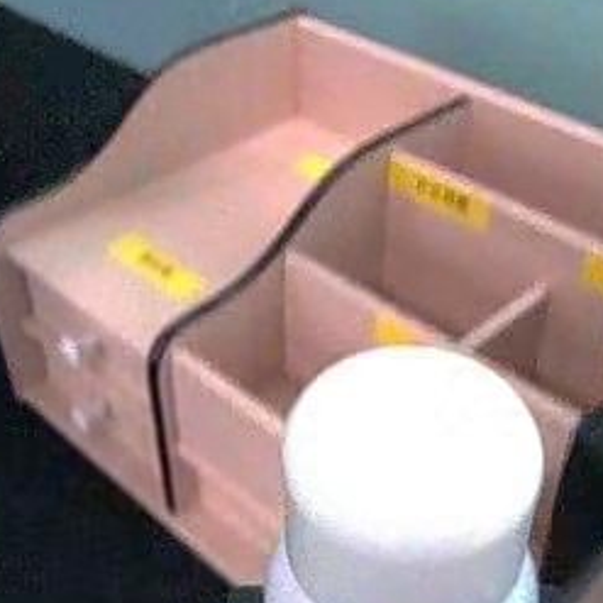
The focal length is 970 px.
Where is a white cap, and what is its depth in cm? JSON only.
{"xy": [413, 447], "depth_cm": 11.7}
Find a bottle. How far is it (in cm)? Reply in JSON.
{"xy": [401, 574], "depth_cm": 11.4}
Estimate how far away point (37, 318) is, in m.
0.420
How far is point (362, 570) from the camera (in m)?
0.116
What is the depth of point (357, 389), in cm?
12.4
